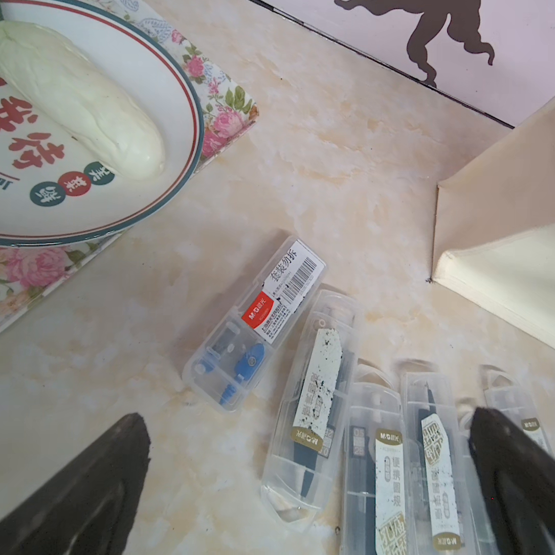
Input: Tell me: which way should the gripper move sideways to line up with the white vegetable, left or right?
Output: Left.
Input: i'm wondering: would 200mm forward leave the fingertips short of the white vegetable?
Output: Nope.
